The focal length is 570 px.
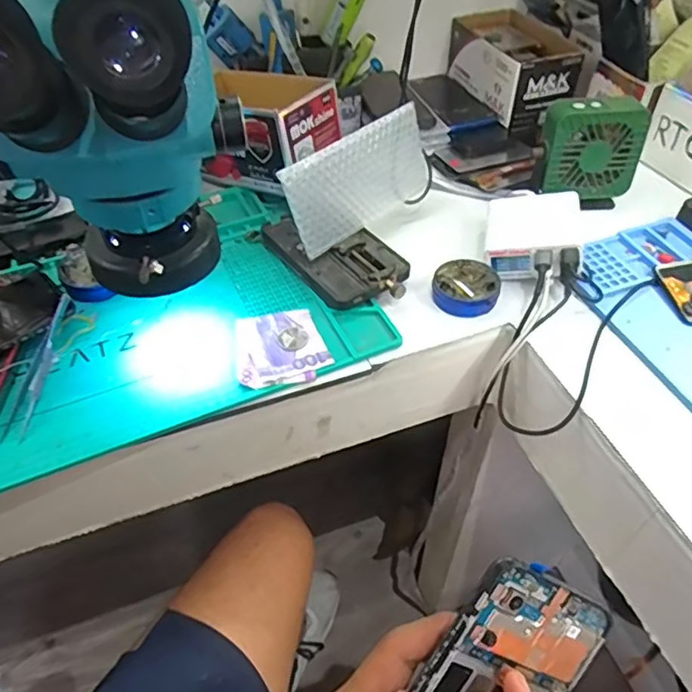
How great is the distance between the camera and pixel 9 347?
459mm

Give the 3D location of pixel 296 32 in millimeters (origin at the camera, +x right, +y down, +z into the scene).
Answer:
(-63, -402, 726)

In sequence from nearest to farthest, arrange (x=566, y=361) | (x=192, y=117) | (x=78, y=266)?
(x=192, y=117) < (x=566, y=361) < (x=78, y=266)

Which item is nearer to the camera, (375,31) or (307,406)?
(307,406)

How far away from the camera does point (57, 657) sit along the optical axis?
101.4 centimetres

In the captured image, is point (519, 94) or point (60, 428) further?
point (519, 94)

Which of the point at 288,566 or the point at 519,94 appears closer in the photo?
the point at 288,566

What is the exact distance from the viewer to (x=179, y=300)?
531mm

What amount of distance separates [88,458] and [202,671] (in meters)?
0.221

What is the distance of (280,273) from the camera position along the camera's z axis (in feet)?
1.832

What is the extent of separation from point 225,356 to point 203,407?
0.051 m

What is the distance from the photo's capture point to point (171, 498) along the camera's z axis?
20.07 inches

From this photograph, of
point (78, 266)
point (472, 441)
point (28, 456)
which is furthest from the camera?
point (472, 441)

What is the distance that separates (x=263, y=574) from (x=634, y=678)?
73.9 cm

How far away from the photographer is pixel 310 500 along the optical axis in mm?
1253

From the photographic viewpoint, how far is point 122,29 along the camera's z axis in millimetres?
234

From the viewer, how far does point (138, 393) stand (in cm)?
45.9

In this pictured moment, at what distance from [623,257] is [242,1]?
514 mm

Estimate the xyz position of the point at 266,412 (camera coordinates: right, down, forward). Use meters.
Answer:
(-0.066, 0.054, 0.467)

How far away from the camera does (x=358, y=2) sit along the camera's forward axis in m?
0.696

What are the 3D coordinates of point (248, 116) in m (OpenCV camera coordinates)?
(-0.096, -0.227, 0.563)

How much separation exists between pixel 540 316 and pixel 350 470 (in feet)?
2.732
